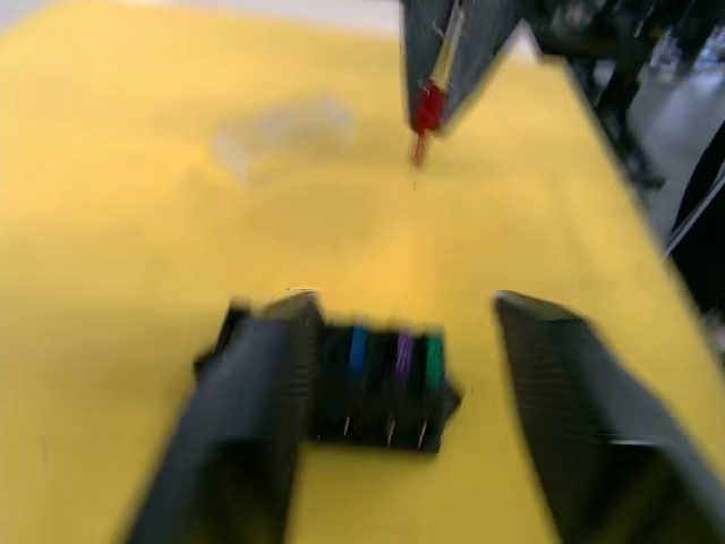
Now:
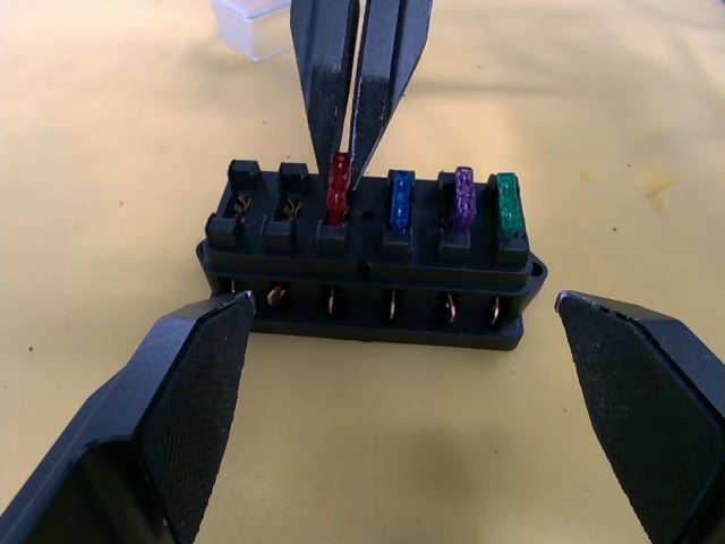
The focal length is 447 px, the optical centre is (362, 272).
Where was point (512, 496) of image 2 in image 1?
out of view
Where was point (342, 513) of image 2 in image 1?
out of view
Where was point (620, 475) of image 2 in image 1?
on the gripper
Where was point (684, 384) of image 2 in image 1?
on the gripper
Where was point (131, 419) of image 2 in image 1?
on the gripper
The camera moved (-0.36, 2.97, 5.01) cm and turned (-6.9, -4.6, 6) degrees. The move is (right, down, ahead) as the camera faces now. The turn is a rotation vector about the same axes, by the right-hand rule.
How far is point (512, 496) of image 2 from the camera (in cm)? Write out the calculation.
Match in image 1: out of view, so can't triangulate
Depth by eye: about 11.2 cm
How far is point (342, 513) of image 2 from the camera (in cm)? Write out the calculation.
Match in image 1: out of view, so can't triangulate
Depth by eye: about 11.0 cm
